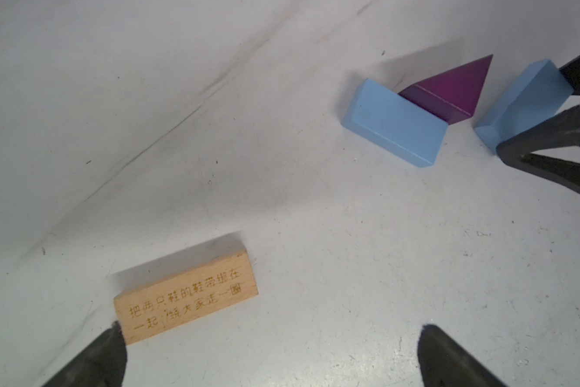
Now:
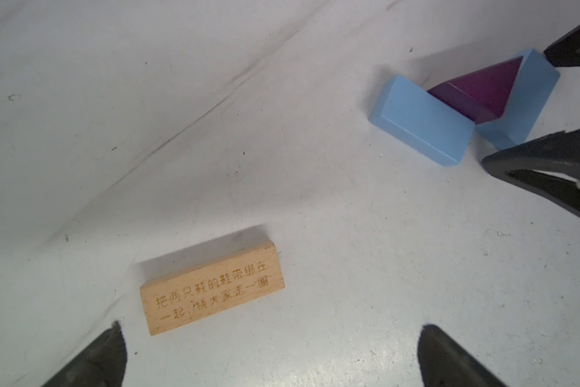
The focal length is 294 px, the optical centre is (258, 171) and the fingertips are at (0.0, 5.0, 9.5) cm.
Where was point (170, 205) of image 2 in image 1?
[145, 216]
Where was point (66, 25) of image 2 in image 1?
[40, 44]
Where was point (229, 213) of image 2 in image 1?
[204, 222]
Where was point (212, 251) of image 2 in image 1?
[187, 260]
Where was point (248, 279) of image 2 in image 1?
[221, 286]
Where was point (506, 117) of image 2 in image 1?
[479, 116]
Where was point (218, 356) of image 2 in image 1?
[195, 364]
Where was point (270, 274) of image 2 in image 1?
[242, 281]
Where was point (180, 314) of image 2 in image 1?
[154, 324]
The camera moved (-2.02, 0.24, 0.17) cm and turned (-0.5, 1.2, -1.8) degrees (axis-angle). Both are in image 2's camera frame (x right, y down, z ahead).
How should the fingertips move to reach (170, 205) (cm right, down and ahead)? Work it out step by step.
In image 1: (145, 216)
Lens distortion: small
Without the rotation = (145, 216) rotated by (0.5, -1.2, 1.8) degrees = (137, 210)
Shift in x = 137 − 170 = -33 px
Pixels from centre = 137 − 258 = -121 px
Depth = (focal length × move right − pixels from centre × move ahead) / shift = (294 × (-2.02) − (-121) × 0.17) / (-33) = (-593.88 − (-20.57)) / (-33) = -573.31 / (-33) = 17.4 cm
Right of the camera = (x − centre x) × depth / focal length = (170 − 258) × 17.4 / 294 = -5.2 cm
Down from the camera = (y − centre y) × depth / focal length = (205 − 171) × 17.4 / 294 = 2.0 cm
Offset = (right, down, depth) − fingertips = (-5.2, 2.0, 17.4) − (0.0, 5.0, 9.5) = (-5.2, -3.0, 7.9) cm
Between the fingers? no
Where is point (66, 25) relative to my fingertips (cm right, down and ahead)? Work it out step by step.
In image 1: (40, 44)
Lens distortion: small
Without the rotation = (40, 44) rotated by (0.5, -1.2, 1.8) degrees = (34, 32)
Shift in x = 34 − 66 = -32 px
Pixels from centre = 34 − 258 = -224 px
Depth = (focal length × move right − pixels from centre × move ahead) / shift = (294 × (-2.02) − (-224) × 0.17) / (-32) = (-593.88 − (-38.08)) / (-32) = -555.8 / (-32) = 17.4 cm
Right of the camera ≈ -11.5 cm
Down from the camera ≈ -8.1 cm
Offset = (right, down, depth) − fingertips = (-11.5, -8.1, 17.4) − (0.0, 5.0, 9.5) = (-11.5, -13.1, 7.9) cm
Between the fingers? no
